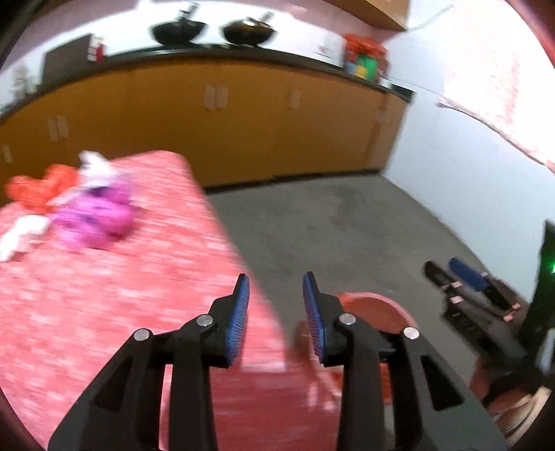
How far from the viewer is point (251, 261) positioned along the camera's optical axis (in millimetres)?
845

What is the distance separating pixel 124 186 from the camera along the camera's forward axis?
0.189 metres

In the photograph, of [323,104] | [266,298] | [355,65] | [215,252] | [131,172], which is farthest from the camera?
[355,65]

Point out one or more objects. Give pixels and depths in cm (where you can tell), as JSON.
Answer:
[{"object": "red floral table", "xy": [104, 312], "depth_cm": 13.0}, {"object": "pink bag", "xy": [94, 217], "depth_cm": 16.5}, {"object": "orange bag", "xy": [38, 189]}]

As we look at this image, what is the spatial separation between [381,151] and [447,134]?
1.999 ft

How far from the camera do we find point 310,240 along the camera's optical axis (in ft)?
3.241

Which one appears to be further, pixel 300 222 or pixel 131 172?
pixel 300 222

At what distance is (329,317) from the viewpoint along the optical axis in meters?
0.079

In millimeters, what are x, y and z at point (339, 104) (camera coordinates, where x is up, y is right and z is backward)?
(732, 378, -1103)

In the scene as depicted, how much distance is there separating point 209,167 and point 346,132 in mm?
900

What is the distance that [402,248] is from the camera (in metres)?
1.039

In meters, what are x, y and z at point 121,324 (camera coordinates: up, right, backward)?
(-0.082, -0.129, -0.128)

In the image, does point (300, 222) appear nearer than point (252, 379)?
No

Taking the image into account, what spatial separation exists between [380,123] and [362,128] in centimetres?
20.2

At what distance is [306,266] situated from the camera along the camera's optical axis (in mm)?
864

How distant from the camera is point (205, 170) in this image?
101.5 cm

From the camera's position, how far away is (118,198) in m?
0.186

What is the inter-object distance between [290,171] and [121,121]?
3.241ft
